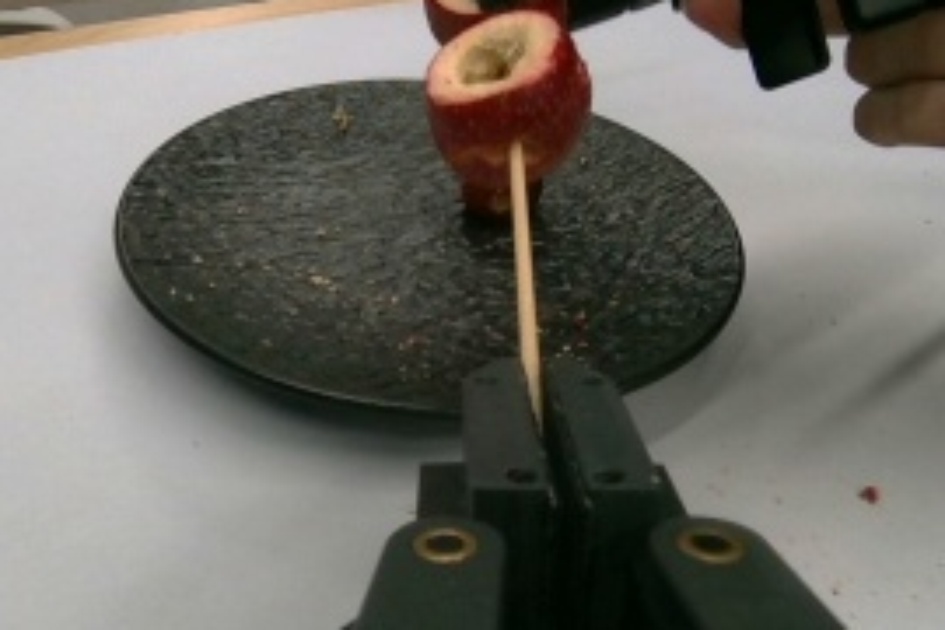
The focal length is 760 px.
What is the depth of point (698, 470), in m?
0.211
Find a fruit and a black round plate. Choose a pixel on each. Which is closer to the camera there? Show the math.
Fruit: at (509, 92), depth ≈ 15.0 cm
Black round plate: at (309, 257), depth ≈ 25.4 cm
Depths: 15.0 < 25.4
Closer to the camera: fruit
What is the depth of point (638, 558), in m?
0.074
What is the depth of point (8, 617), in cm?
16.4
